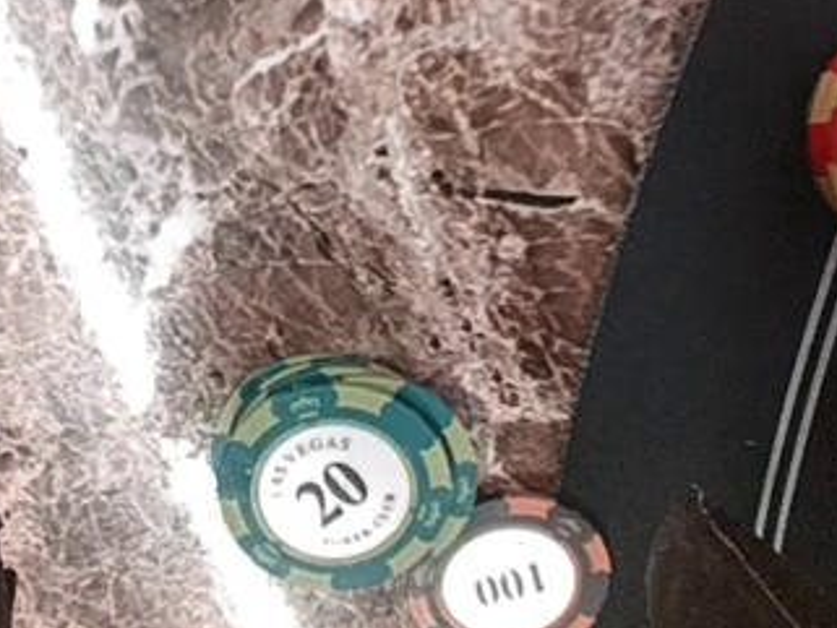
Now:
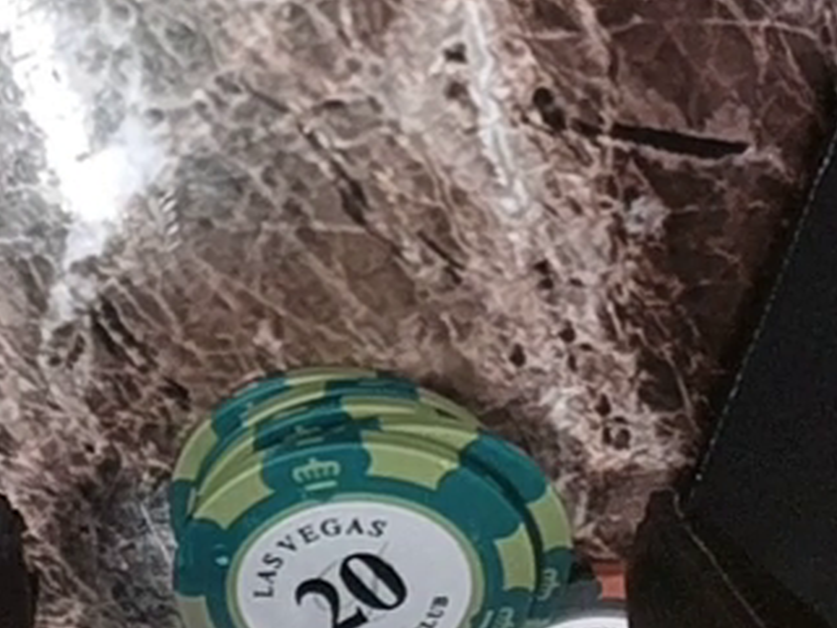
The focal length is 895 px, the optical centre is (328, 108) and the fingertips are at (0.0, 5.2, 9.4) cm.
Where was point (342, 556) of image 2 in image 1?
[324, 465]
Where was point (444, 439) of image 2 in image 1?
[384, 385]
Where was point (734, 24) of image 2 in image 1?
[561, 122]
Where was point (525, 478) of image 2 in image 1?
[438, 412]
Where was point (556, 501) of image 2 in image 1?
[464, 435]
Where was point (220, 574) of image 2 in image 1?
[247, 482]
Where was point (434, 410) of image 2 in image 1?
[379, 372]
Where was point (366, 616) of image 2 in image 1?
[342, 510]
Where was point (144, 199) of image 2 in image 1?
[194, 249]
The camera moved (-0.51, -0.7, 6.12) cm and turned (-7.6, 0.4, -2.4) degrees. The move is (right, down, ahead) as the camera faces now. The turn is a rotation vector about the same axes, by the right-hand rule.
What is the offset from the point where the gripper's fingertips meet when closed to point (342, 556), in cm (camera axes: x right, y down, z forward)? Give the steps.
Match in image 1: (324, 465)
Lens distortion: noticeable, but triangulation still works here
Without the rotation = (324, 465) rotated by (7.6, -0.4, 2.4) degrees = (306, 333)
Parallax in y = 333 - 556 = -223 px
Pixels from centre = 333 - 108 = 225 px
Depth = (focal length × move down - pixels from centre × move ahead) / parallax = (895 × (-0.7) - 225 × 6.12) / (-223) = (-626.5 - 1377) / (-223) = -2003.5 / (-223) = 9.0 cm
Right of the camera ≈ 0.2 cm
Down from the camera ≈ 4.9 cm
From the fingertips = (right, down, depth) - fingertips = (0.2, 4.9, 9.0) - (0.0, 5.2, 9.4) = (0.2, -0.3, -0.4) cm
Would the fingertips close on that exact spot? yes
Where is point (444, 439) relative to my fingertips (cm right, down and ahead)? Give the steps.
Match in image 1: (384, 385)
Lens distortion: noticeable, but triangulation still works here
Without the rotation = (384, 385) rotated by (7.6, -0.4, 2.4) degrees = (367, 261)
Parallax in y = 261 - 439 = -178 px
Pixels from centre = 261 - 108 = 153 px
Depth = (focal length × move down - pixels from centre × move ahead) / parallax = (895 × (-0.7) - 153 × 6.12) / (-178) = (-626.5 - 936.36) / (-178) = -1562.86 / (-178) = 8.8 cm
Right of the camera ≈ 1.2 cm
Down from the camera ≈ 3.4 cm
From the fingertips = (right, down, depth) - fingertips = (1.2, 3.4, 8.8) - (0.0, 5.2, 9.4) = (1.2, -1.8, -0.6) cm
Would the fingertips close on that exact spot? no
